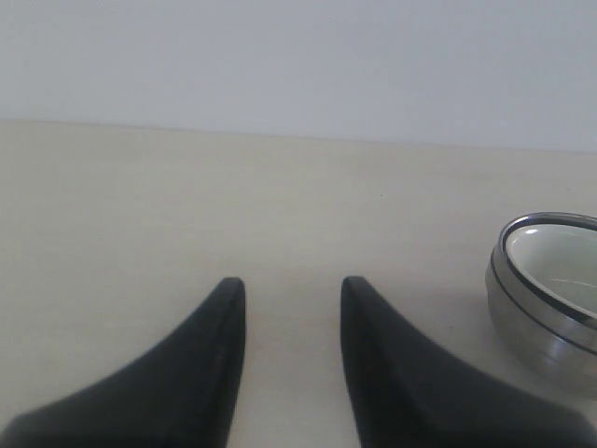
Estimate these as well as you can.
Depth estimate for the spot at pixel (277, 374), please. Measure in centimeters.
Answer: 32.3 centimeters.
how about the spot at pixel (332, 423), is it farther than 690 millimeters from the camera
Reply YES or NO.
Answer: NO.
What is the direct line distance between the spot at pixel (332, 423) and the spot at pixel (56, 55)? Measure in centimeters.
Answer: 60.0 centimeters.
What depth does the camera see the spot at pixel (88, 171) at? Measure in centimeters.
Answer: 56.2 centimeters.
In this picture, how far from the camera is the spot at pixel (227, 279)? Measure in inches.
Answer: 4.2 inches.
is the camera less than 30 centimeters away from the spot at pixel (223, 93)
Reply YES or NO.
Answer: NO.
